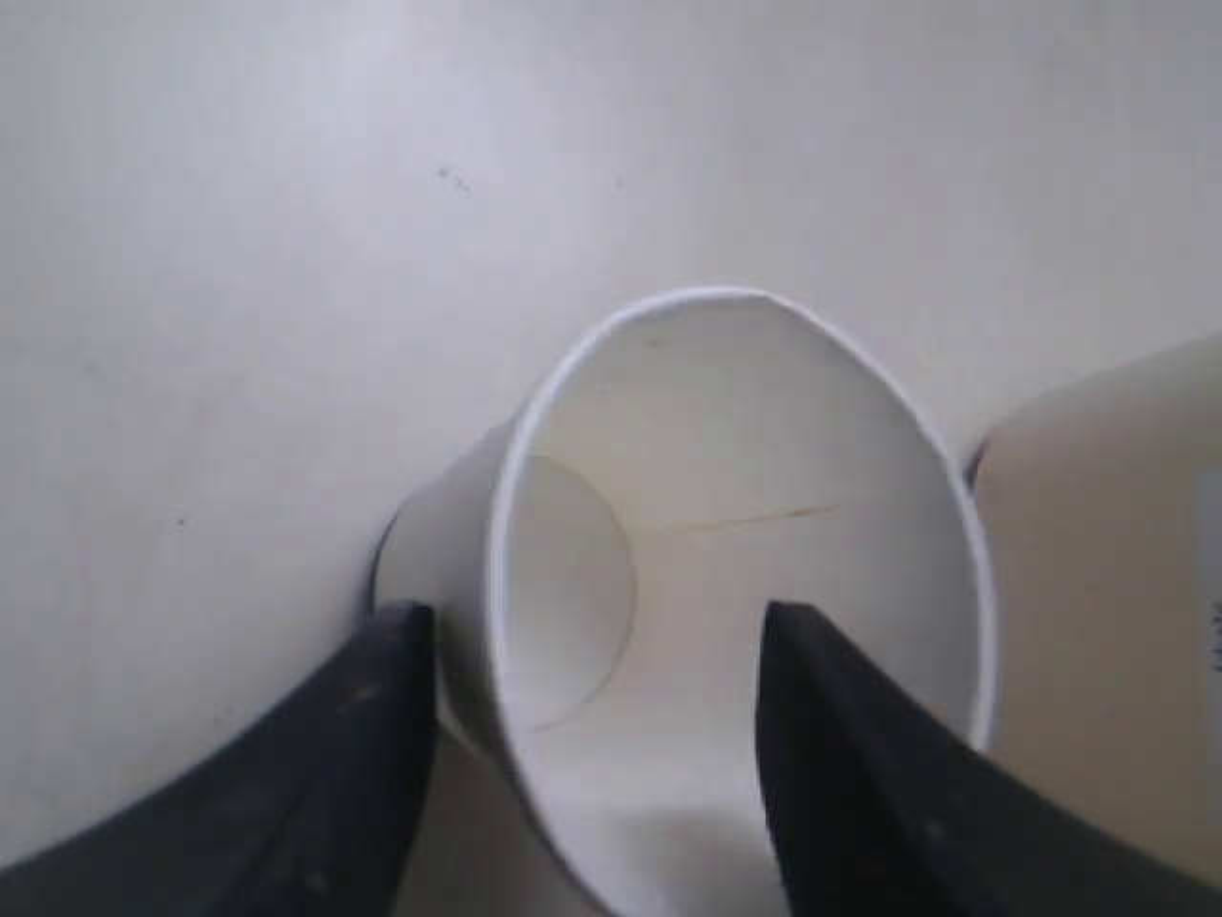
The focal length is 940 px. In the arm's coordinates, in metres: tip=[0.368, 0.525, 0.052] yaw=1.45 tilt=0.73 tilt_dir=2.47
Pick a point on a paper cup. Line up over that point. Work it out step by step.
Paper cup: at (715, 459)
Going straight down, the gripper lands at: (455, 666)
Gap right in the image ≈ 0.030 m
Gap up in the image ≈ 0.034 m
Image right, in the arm's axes = (cos(yaw), sin(yaw)) = (cos(1.45), sin(1.45)) = (0.121, 0.993)
Image up, in the arm's axes = (-sin(yaw), cos(yaw)) = (-0.993, 0.121)
Move = gap right × image right + gap up × image up = 0.030 × (0.121, 0.993) + 0.034 × (-0.993, 0.121) = (-0.030, 0.034) m
Goal = tip + move = (0.368, 0.525) + (-0.030, 0.034) = (0.338, 0.559) m
Length of the move = √((-0.030)² + 0.034²) = 0.045 m
Already lined up (within 0.02 m)? 0.045 ≥ 0.02, so no
